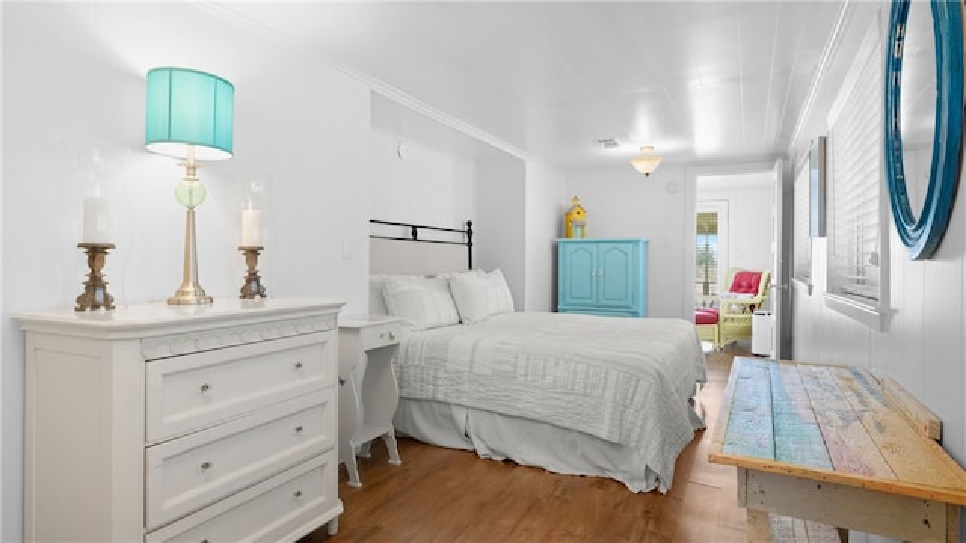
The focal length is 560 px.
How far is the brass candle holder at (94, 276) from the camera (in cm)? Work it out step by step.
Edge pixels: (94, 242), (93, 311)
Actual size ≈ 21.7 cm
Apparent size = √((94 - 93)² + (311 - 242)²) = 69 px
Distance from the camera = focal length × actual size / apparent size = 560 × 21.7 / 69 = 176.1 cm
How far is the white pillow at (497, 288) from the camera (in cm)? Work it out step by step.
Edge pixels: (495, 269), (503, 314)
Actual size ≈ 38.6 cm
Apparent size = √((503 - 495)² + (314 - 269)²) = 46 px
Distance from the camera = focal length × actual size / apparent size = 560 × 38.6 / 46 = 469.9 cm
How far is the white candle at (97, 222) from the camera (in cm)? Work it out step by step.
Edge pixels: (96, 196), (95, 243)
Actual size ≈ 15.1 cm
Apparent size = √((96 - 95)² + (243 - 196)²) = 47 px
Distance from the camera = focal length × actual size / apparent size = 560 × 15.1 / 47 = 179.9 cm
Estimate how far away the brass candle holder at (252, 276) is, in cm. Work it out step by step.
Edge pixels: (251, 246), (252, 299)
Actual size ≈ 22.2 cm
Apparent size = √((252 - 251)² + (299 - 246)²) = 53 px
Distance from the camera = focal length × actual size / apparent size = 560 × 22.2 / 53 = 234.6 cm
